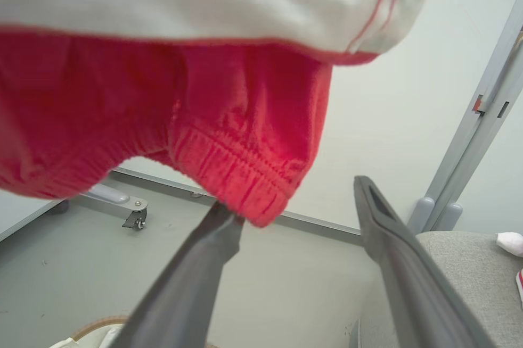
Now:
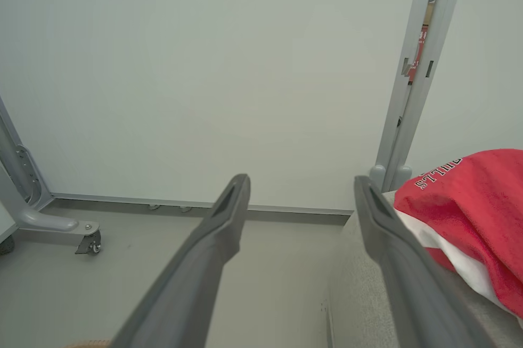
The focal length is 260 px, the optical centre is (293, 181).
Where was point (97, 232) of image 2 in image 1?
[145, 209]
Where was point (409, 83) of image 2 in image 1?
[479, 120]
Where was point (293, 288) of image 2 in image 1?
[318, 303]
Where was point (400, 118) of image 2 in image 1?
[461, 153]
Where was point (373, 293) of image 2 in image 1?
hidden
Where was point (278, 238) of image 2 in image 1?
[310, 250]
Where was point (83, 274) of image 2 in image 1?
[125, 246]
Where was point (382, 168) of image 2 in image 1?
[431, 201]
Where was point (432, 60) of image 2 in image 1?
[507, 101]
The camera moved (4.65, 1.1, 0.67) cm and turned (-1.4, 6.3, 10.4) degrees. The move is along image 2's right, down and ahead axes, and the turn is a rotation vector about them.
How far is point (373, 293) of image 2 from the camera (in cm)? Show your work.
Same point in image 1: hidden, so can't triangulate
Depth by eye ≈ 31.2 cm
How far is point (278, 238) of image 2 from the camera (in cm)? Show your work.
Same point in image 1: (310, 250)
Lens distortion: small
With the camera's turn undone = (310, 250) rotated by (1.4, -6.3, -10.4) degrees = (293, 241)
Shift in x = 293 - 278 = 15 px
Pixels from centre = 293 - 293 = 0 px
Depth = (focal length × move right - pixels from centre × move ahead) / shift = (260 × 4.65 - 0 × 0.67) / 15 = (1209 - 0) / 15 = 1209 / 15 = 80.6 cm
